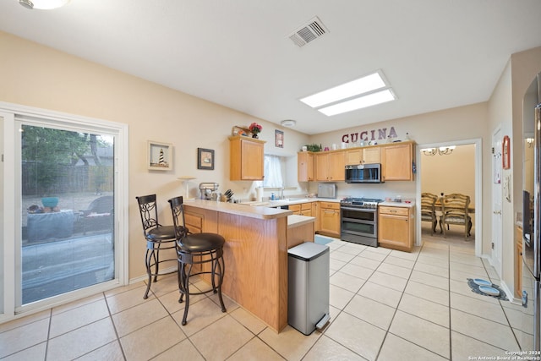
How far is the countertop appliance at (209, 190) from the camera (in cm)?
332.2
